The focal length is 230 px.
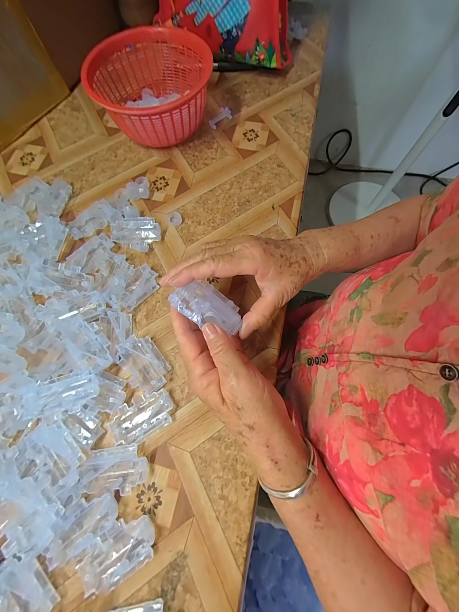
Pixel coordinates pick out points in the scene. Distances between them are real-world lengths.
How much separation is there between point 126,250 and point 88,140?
0.25 m

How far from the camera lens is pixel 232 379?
18.4 centimetres

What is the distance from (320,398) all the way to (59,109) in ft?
2.18

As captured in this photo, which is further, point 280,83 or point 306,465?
point 280,83

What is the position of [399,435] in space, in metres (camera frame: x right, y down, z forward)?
(0.128, 0.097, 0.177)

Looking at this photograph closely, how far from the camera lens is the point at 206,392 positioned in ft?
0.64

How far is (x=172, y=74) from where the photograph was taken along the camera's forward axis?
17.18 inches

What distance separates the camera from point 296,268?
239 millimetres

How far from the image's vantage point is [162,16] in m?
0.50

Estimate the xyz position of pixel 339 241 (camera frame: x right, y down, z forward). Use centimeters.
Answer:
(12.2, -7.1, 26.1)

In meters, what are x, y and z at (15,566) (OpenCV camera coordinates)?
(-0.200, 0.242, 0.218)

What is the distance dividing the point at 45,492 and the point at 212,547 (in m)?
0.17

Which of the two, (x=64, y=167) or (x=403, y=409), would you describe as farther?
(x=64, y=167)

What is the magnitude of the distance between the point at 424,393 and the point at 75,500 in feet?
1.09

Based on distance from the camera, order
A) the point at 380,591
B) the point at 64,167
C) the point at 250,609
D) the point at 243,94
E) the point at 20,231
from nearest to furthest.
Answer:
the point at 380,591, the point at 20,231, the point at 64,167, the point at 243,94, the point at 250,609

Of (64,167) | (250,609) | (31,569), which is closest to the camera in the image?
(31,569)

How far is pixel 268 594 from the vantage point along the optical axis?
1.959 feet

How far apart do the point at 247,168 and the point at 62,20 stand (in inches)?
23.35

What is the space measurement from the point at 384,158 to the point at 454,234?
165.4 centimetres

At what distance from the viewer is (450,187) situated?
23.7 cm

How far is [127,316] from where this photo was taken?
1.000ft

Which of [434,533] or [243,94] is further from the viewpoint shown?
[243,94]

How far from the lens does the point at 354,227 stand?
0.29 m
